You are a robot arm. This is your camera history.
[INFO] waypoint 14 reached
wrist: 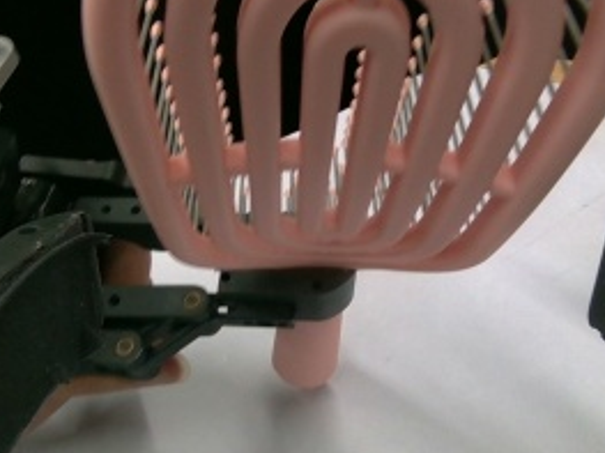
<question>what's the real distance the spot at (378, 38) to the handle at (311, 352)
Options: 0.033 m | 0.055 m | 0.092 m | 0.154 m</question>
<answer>0.154 m</answer>
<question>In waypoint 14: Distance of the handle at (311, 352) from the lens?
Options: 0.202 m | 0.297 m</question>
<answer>0.202 m</answer>
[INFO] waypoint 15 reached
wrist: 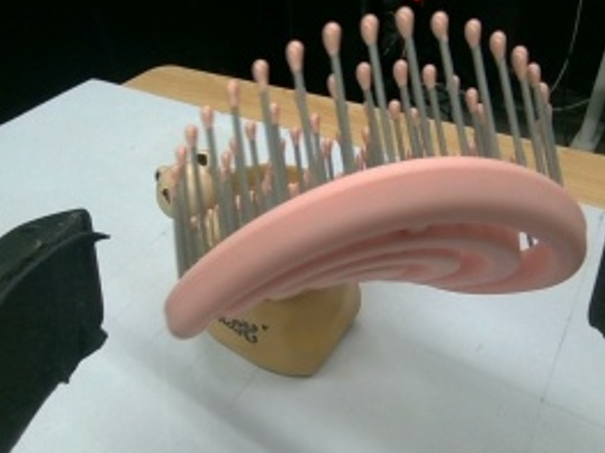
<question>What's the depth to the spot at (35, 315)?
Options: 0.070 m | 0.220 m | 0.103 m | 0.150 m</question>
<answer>0.070 m</answer>
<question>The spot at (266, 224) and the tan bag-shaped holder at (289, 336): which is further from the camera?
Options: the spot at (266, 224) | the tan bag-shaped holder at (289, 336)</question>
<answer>the tan bag-shaped holder at (289, 336)</answer>
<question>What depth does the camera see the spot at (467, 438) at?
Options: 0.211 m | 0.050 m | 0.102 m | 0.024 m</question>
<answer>0.211 m</answer>
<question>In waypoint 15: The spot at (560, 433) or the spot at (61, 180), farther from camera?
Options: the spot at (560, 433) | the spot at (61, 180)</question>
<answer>the spot at (61, 180)</answer>
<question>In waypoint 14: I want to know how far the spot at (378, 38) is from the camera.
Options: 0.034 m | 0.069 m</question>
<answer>0.069 m</answer>
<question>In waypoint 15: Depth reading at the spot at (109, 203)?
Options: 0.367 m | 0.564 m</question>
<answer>0.367 m</answer>
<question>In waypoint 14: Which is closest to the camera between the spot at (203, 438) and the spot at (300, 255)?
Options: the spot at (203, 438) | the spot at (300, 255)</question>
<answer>the spot at (300, 255)</answer>
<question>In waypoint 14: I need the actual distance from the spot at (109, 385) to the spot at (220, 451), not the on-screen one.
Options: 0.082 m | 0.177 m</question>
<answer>0.082 m</answer>
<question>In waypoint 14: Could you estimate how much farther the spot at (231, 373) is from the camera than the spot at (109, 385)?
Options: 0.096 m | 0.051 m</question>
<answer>0.096 m</answer>
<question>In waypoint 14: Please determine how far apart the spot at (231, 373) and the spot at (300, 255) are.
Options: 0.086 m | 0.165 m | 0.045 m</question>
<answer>0.165 m</answer>
